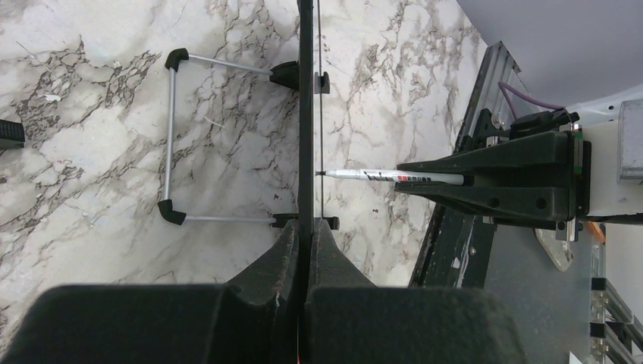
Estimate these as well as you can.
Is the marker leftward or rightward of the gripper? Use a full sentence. With respect to the fingers, the marker is located on the right.
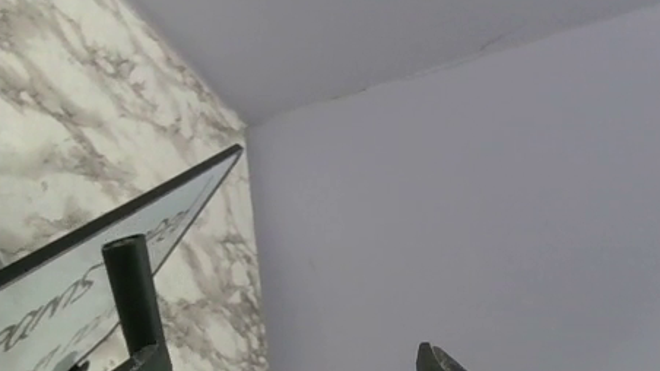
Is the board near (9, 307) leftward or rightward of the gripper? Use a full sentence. With respect to the fingers, the board near (9, 307) is located on the left.
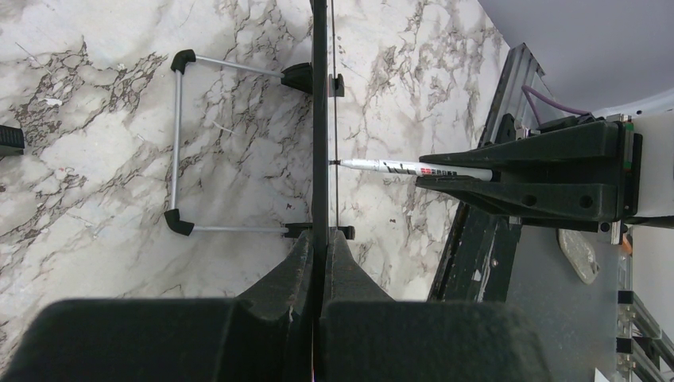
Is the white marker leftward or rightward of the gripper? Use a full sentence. With respect to the fingers, the white marker is located on the right.
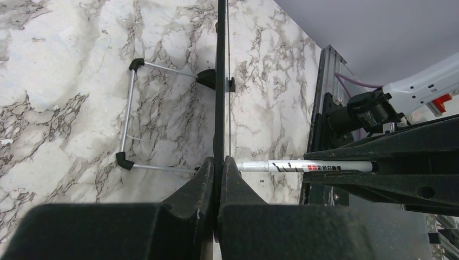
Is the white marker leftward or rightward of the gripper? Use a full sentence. With respect to the fingers, the white marker is located on the right.
